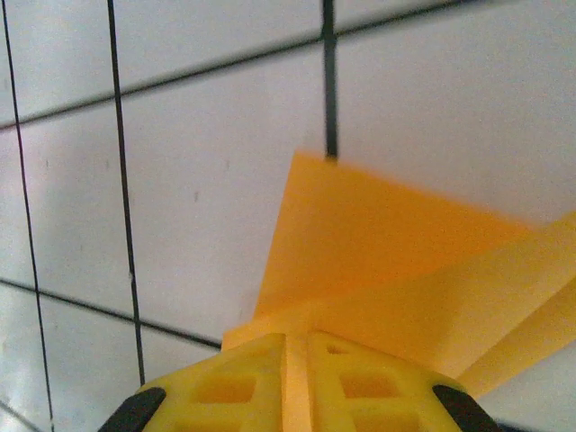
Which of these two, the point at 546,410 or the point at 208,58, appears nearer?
the point at 546,410

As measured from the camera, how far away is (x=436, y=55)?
83 mm

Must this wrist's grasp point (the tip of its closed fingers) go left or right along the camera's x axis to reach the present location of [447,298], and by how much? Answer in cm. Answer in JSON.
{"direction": "right", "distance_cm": 3.2}

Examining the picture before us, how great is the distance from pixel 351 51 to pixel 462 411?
85 mm

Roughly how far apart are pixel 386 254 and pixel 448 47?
0.050 m

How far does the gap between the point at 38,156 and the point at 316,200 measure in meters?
0.181

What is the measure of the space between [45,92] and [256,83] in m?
0.139

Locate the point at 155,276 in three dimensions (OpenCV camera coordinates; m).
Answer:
(-0.056, 0.024, 0.150)

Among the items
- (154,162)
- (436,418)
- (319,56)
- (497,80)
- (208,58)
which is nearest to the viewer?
(436,418)

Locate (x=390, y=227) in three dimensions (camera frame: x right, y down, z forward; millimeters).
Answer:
(23, 2, 81)

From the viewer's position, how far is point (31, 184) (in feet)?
0.666

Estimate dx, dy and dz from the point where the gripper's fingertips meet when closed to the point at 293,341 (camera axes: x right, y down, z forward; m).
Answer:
(0.000, -0.001, 0.006)

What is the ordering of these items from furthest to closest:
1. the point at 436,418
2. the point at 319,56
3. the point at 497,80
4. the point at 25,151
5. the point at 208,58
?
the point at 25,151, the point at 208,58, the point at 319,56, the point at 497,80, the point at 436,418

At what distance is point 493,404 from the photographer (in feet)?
0.279

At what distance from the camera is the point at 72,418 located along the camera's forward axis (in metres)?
0.208

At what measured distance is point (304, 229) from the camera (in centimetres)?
9.4

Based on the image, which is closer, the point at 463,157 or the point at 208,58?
the point at 463,157

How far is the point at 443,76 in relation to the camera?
8.3 centimetres

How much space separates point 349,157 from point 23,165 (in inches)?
8.00

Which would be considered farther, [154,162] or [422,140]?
[154,162]

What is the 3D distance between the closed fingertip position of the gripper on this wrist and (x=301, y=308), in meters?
0.011

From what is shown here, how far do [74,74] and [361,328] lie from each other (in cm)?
17.3

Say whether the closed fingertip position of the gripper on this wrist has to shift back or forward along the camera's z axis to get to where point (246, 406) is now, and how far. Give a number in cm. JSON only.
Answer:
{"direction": "back", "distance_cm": 3.4}

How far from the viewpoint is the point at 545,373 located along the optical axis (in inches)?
3.09

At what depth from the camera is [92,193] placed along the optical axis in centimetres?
17.0

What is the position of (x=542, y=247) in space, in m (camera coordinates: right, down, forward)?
(0.048, 0.005, 0.066)

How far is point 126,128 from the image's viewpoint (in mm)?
150
